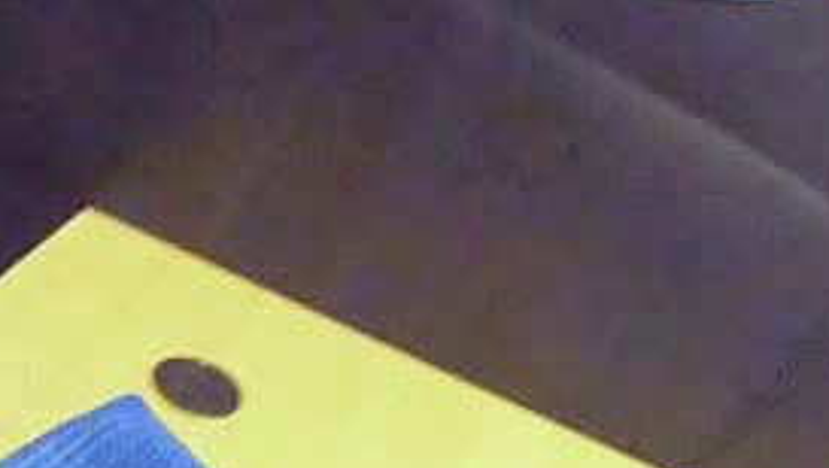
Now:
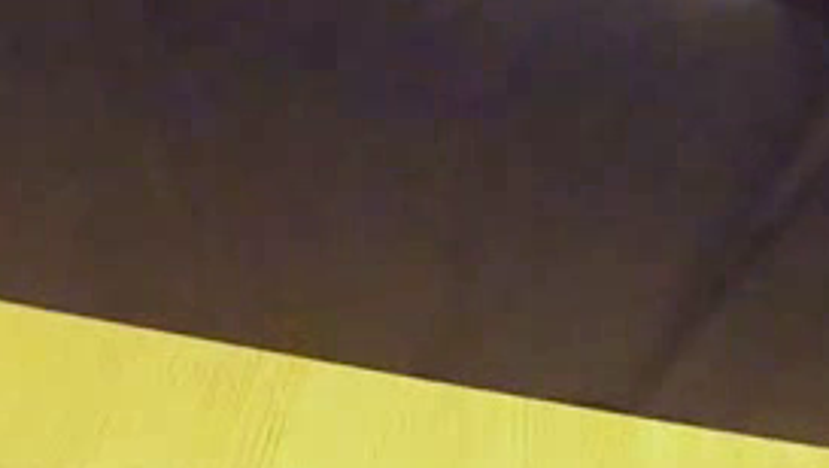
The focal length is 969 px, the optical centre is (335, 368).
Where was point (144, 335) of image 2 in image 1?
[369, 345]
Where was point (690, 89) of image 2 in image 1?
[806, 269]
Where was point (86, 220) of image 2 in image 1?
[389, 251]
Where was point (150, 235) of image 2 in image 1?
[430, 273]
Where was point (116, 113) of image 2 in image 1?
[460, 187]
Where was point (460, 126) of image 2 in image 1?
[669, 257]
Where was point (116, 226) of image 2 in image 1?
[409, 261]
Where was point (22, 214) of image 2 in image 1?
[342, 233]
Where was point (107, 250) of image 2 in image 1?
[390, 276]
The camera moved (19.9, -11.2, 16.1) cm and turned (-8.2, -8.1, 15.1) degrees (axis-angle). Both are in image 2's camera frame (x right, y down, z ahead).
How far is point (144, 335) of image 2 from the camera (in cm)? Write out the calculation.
Same point in image 1: (369, 345)
Lens distortion: small
With the camera's turn undone = (369, 345) rotated by (8.2, 8.1, -15.1) degrees = (482, 178)
Disparity in x = 482 - 144 = 338 px
Pixels from centre = 482 - 335 = 147 px
Depth = (focal length · move right - pixels from centre · move ahead) / disparity = (969 · 19.9 - 147 · 16.1) / 338 = (19283.1 - 2366.7) / 338 = 16916.4 / 338 = 50.0 cm
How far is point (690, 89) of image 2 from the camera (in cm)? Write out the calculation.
Same point in image 1: (806, 269)
Lens distortion: too large to triangulate
Depth ≈ 32.9 cm
